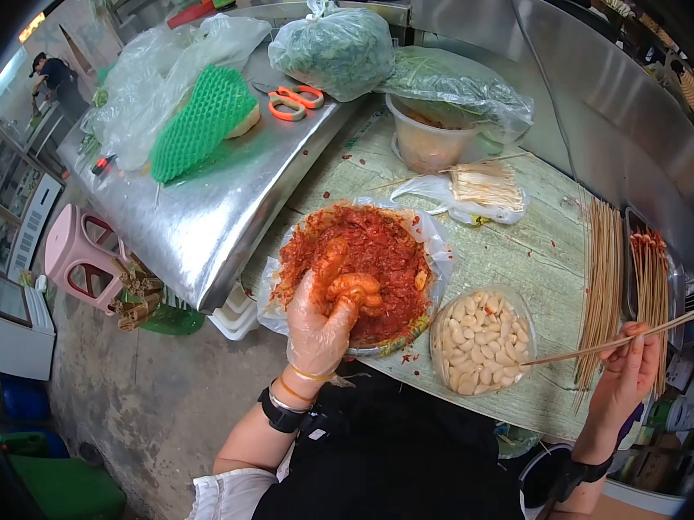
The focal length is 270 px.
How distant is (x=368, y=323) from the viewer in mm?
369

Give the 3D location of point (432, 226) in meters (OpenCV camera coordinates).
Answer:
(0.107, -0.042, 0.320)

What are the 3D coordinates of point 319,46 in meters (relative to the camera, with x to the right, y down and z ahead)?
(-0.042, -0.305, 0.290)

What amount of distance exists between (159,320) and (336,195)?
74.4 cm

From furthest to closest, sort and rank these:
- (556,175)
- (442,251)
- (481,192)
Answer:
1. (556,175)
2. (481,192)
3. (442,251)

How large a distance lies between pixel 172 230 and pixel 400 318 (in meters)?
0.35

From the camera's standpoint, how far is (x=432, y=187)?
433 millimetres

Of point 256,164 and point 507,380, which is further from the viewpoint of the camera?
point 256,164

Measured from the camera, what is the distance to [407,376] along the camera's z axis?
35.5cm

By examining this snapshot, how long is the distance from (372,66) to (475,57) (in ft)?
0.84

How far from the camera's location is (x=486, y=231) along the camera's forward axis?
41.8 cm

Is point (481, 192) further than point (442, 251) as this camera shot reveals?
Yes

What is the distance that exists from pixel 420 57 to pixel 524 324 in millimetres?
441

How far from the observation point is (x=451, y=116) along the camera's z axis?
0.33 meters

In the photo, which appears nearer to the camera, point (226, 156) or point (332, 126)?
point (226, 156)

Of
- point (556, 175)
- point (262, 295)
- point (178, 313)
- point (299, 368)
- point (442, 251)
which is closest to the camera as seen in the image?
point (299, 368)

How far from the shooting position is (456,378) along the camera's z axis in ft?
0.95

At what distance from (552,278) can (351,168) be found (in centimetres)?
42.9

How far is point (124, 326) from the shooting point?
59.8 centimetres

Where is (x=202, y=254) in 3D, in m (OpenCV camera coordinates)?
(-0.188, -0.007, 0.312)

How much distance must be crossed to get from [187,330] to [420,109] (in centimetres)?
109.6

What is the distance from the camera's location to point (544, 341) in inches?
13.60

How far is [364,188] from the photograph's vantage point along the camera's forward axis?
0.46 meters
